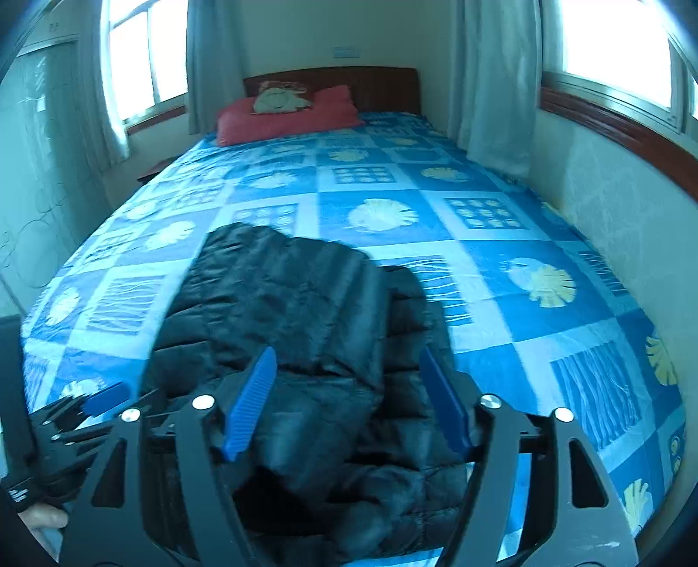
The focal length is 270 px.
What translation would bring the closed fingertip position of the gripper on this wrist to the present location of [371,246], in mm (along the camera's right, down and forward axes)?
(37, -105, 343)

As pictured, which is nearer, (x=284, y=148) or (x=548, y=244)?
(x=548, y=244)

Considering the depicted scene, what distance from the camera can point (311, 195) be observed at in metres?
0.636

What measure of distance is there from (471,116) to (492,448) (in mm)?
928

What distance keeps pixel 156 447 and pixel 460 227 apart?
0.566 metres

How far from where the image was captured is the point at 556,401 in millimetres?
236

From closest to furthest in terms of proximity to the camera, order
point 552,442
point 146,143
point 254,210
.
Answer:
point 552,442 → point 254,210 → point 146,143

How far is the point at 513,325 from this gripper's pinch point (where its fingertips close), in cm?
30.7

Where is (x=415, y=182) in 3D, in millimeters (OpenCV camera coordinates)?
(181, -282, 684)

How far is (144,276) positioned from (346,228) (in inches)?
16.98

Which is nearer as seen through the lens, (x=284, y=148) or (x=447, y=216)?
(x=447, y=216)

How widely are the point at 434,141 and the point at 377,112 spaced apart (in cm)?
65.3

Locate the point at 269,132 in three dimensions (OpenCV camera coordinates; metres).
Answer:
(-0.413, -0.785, 1.182)

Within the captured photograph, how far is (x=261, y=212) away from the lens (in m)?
0.583

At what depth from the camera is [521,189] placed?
65.1 centimetres

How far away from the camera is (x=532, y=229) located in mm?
500

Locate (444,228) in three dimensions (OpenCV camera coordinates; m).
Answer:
(0.192, -0.114, 0.510)

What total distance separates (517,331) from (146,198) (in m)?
1.180

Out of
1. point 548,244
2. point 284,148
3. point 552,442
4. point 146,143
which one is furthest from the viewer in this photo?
point 146,143

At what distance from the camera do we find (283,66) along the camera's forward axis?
4.234ft

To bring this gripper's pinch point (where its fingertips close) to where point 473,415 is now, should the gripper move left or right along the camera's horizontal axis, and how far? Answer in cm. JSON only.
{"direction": "right", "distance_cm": 3.7}

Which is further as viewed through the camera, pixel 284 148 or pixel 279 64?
pixel 279 64

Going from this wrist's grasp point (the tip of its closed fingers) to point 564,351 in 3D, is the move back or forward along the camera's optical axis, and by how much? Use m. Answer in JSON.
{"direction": "forward", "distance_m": 0.153}

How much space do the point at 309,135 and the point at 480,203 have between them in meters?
0.925

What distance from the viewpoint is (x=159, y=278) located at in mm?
423

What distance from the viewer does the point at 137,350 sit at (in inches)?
11.96

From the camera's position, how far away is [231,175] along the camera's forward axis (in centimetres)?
80.3
